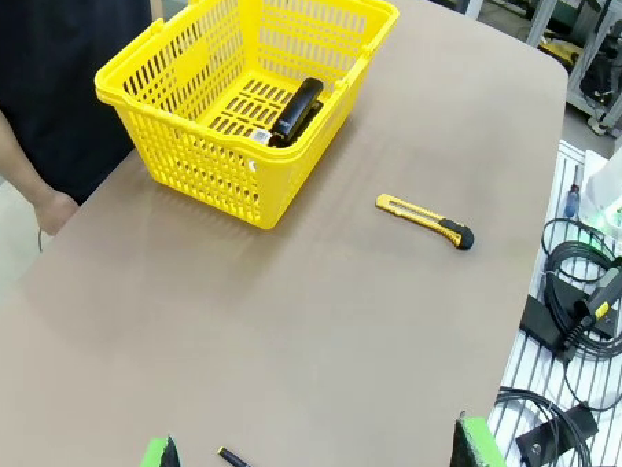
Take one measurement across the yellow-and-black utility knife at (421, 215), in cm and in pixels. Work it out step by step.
Real size ≈ 14.4 cm
Opposite edges: (380, 195), (473, 242)
Size in the image = sqrt((473 - 380)^2 + (242 - 195)^2) = 104 px
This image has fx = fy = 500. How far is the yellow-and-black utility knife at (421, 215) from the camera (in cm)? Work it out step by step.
Depth = focal length * real size / size in the image = 500 * 14.4 / 104 = 69.2 cm
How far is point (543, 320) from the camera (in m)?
0.75
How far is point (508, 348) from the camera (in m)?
0.58
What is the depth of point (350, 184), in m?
0.69
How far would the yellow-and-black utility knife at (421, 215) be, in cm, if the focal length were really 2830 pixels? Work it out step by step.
Depth = focal length * real size / size in the image = 2830 * 14.4 / 104 = 391.8 cm
